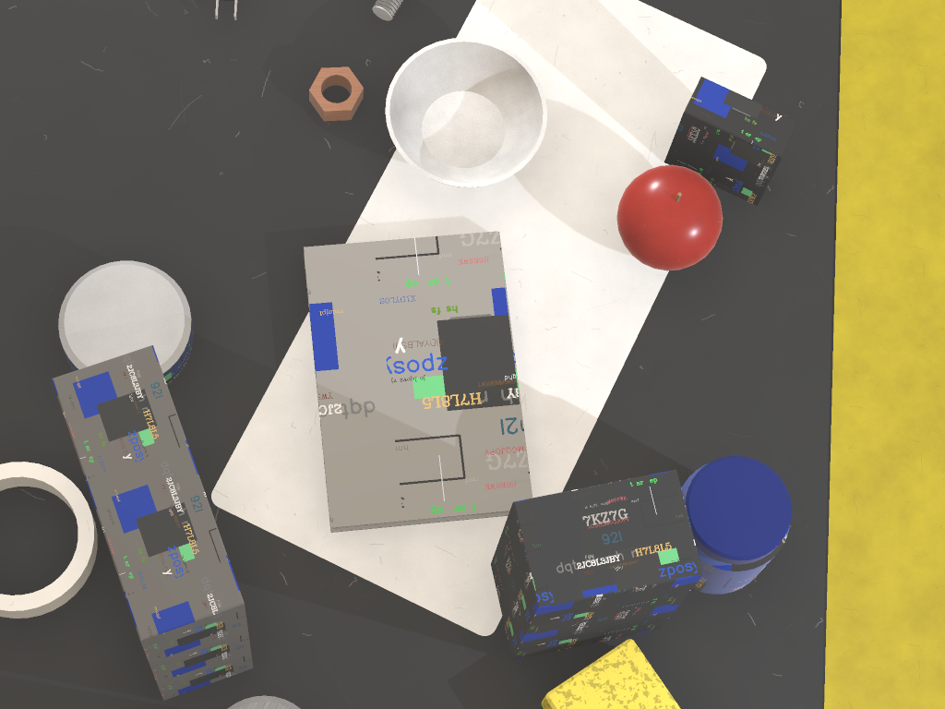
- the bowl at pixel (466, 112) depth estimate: 154 cm.
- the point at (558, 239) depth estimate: 152 cm.
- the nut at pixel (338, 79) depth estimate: 153 cm.
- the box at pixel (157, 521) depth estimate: 123 cm.
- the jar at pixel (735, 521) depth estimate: 137 cm.
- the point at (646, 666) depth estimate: 140 cm.
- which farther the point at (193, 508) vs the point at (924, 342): The point at (924, 342).
